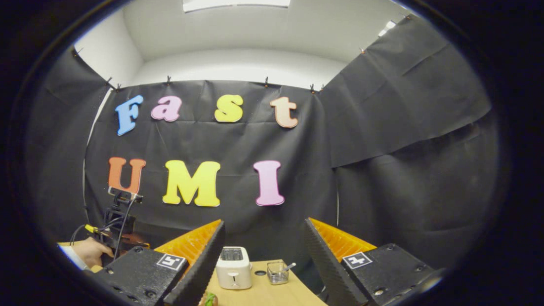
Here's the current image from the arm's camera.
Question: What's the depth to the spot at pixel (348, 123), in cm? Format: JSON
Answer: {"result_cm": 88.5}

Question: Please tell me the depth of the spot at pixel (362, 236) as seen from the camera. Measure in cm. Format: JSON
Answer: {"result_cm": 64.1}

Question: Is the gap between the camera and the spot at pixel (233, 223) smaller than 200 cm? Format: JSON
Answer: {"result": true}

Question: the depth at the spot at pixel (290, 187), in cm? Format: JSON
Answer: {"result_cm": 95.8}

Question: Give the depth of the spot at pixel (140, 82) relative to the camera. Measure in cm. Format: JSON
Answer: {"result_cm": 87.2}

